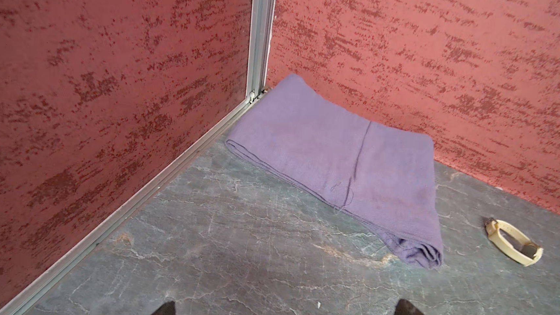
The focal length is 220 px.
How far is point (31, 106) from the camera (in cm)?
18.0
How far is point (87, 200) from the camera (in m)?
0.26
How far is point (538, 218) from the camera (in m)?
0.41
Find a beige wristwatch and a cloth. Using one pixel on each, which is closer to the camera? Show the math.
Beige wristwatch: at (527, 256), depth ≈ 32.2 cm
Cloth: at (362, 164), depth ≈ 36.9 cm
Comparison: 32.2 < 36.9
Closer to the camera: beige wristwatch
